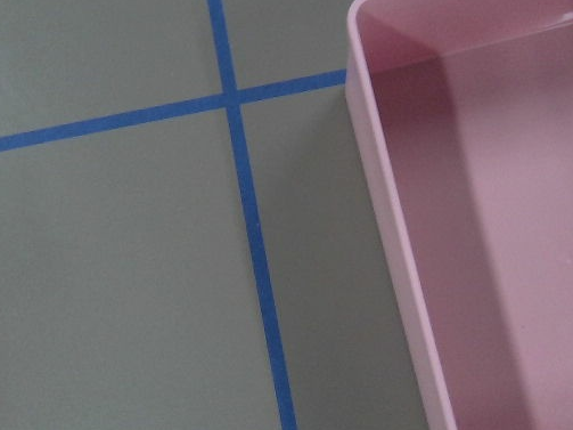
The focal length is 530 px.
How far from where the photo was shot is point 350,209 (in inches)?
14.35

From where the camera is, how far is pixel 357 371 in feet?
1.170

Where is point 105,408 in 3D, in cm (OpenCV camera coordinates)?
(-12.3, 13.2, 35.5)

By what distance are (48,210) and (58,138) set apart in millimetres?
51

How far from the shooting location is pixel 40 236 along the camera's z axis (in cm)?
36.4

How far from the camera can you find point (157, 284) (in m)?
0.361

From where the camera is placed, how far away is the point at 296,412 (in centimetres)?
35.5

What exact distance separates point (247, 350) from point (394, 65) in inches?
8.55

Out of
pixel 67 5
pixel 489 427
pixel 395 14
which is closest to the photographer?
pixel 395 14

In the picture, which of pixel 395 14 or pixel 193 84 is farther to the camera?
pixel 193 84

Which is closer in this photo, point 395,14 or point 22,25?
point 395,14

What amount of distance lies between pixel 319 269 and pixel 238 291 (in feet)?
0.187

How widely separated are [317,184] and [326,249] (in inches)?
1.77

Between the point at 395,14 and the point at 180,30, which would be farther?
the point at 180,30

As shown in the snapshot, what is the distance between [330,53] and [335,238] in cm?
13.0

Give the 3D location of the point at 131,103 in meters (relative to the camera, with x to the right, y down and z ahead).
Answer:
(-0.109, -0.079, 0.370)

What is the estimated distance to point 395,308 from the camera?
0.359 metres

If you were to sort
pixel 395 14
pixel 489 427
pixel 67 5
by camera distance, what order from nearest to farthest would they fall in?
1. pixel 395 14
2. pixel 489 427
3. pixel 67 5

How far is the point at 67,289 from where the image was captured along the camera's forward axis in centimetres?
36.1

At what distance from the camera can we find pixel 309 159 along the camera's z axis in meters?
0.367

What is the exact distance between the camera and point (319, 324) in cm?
35.9

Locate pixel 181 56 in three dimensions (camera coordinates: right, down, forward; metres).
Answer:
(-0.074, -0.112, 0.373)

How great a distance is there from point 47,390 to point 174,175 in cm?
17.2
